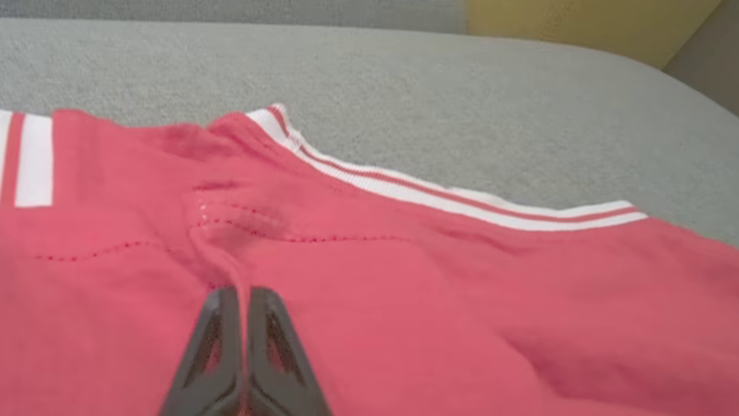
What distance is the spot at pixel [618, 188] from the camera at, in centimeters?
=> Roughly 26.5 centimeters.
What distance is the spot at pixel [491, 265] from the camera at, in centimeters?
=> Roughly 17.1 centimeters.
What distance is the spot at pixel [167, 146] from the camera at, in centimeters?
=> Roughly 15.1 centimeters.
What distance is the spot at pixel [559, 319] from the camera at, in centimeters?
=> Roughly 15.7 centimeters.
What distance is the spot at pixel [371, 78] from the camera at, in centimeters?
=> Roughly 24.9 centimeters.
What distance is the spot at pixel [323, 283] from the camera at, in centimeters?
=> Roughly 13.1 centimeters.
